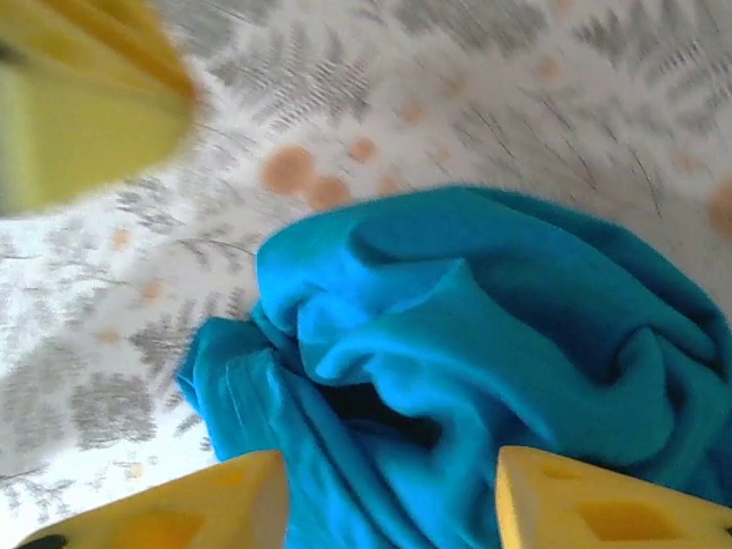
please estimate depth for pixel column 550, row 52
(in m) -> 0.352
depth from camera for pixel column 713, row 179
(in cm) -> 29.1
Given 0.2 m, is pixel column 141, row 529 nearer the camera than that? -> yep
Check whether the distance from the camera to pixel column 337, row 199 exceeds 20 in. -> nope
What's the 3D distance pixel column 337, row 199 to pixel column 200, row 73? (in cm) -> 18.8
